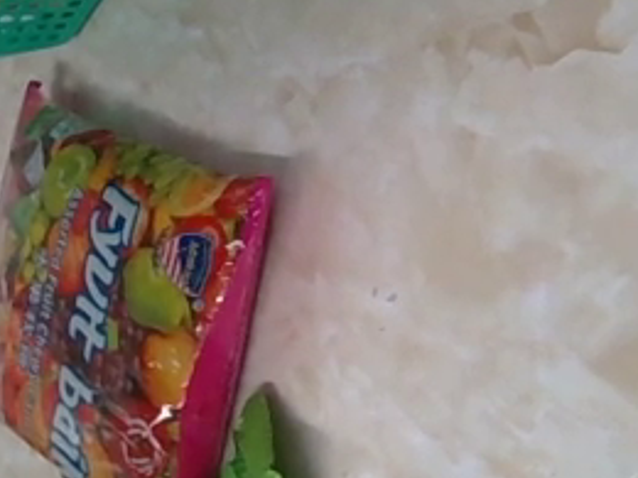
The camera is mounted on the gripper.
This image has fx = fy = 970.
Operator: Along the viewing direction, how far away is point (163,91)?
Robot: 514 mm
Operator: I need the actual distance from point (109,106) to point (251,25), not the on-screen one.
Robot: 138 mm
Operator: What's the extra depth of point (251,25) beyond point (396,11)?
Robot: 70 mm
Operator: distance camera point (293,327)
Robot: 438 mm
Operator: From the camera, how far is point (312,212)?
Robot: 427 mm
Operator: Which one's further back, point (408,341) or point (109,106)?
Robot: Point (109,106)
